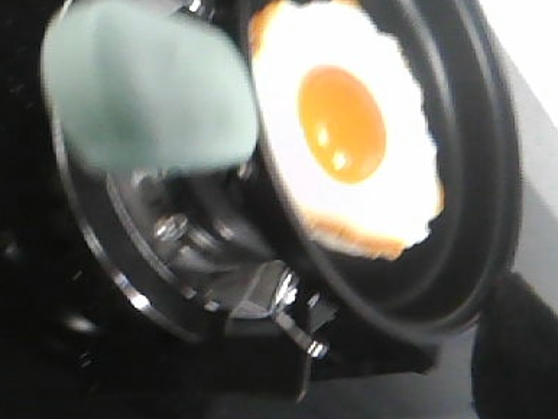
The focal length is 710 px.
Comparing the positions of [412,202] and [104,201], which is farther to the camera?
[412,202]

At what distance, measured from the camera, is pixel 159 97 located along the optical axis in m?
0.123

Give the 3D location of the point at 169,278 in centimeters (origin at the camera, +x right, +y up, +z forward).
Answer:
(-3.9, -2.4, 25.2)

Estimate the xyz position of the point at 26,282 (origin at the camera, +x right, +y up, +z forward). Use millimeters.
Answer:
(-79, -23, 220)

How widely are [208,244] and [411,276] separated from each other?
0.076 meters

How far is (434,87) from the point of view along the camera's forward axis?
1.032 ft

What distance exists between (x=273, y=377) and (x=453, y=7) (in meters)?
0.176

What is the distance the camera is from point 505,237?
288mm

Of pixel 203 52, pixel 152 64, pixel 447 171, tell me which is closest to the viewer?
pixel 152 64

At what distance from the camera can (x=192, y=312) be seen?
25.8 centimetres

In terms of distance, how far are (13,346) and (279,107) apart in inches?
4.29

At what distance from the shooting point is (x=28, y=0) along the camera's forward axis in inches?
9.36

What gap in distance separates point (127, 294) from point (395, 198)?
0.327 ft

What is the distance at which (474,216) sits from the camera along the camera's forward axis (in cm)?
29.5

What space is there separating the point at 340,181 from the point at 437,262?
0.212 feet

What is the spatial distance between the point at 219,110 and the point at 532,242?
1.443 feet

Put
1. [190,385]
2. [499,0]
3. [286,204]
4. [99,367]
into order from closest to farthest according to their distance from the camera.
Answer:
[286,204] < [99,367] < [190,385] < [499,0]

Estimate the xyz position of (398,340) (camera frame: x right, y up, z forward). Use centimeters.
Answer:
(3.6, -4.0, 21.9)

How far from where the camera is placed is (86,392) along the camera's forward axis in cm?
23.0

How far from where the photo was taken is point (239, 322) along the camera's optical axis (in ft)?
0.845

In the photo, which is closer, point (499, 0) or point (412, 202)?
point (412, 202)

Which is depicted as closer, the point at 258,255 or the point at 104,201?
the point at 104,201

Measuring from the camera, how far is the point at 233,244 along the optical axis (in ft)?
0.855
